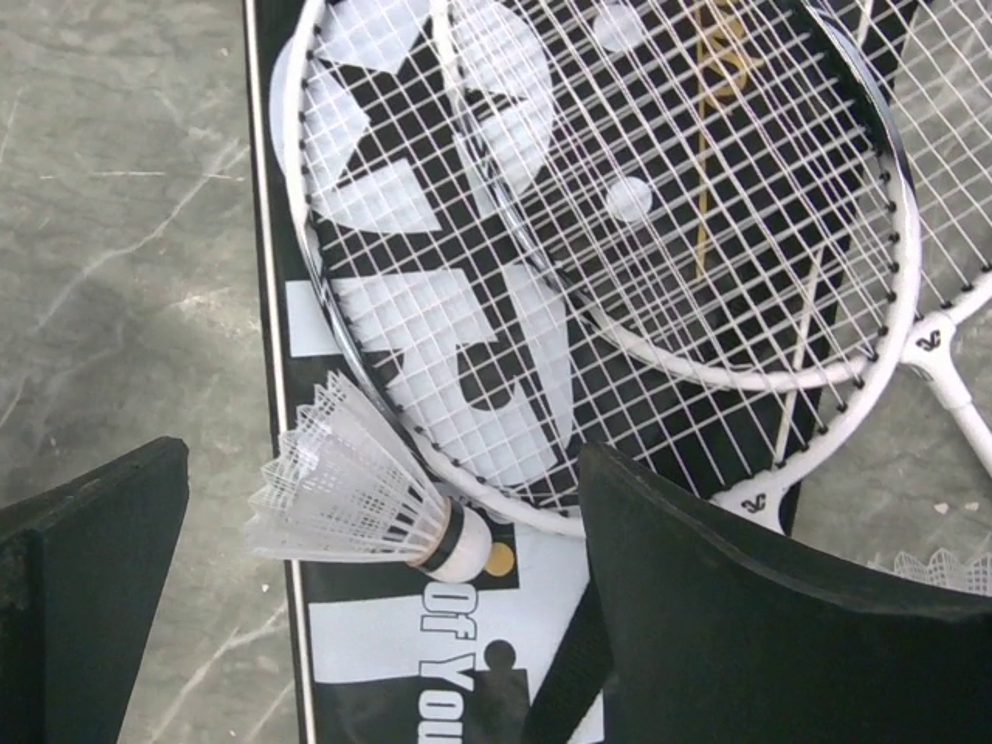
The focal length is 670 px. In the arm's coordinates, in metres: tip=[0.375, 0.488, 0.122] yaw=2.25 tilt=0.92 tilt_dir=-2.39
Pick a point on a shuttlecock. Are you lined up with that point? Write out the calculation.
Shuttlecock: pixel (983, 577)
Where the gripper would land, going straight down: (413, 432)
Offset right in the picture ~ 0.198 m
Offset up in the picture ~ -0.051 m
Picture right, in the arm's axes = (cos(yaw), sin(yaw)) = (cos(2.25), sin(2.25)) = (-0.628, 0.778)
Picture up, in the arm's axes = (-sin(yaw), cos(yaw)) = (-0.778, -0.628)
Move = offset right * picture right + offset up * picture up = 0.198 * (-0.628, 0.778) + (-0.051) * (-0.778, -0.628) = (-0.085, 0.186) m
Target = tip + move = (0.375, 0.488) + (-0.085, 0.186) = (0.290, 0.674) m
Length of the move = sqrt((-0.085)**2 + 0.186**2) = 0.205 m
Lined up (within 0.02 m)? 0.205 >= 0.02, so no
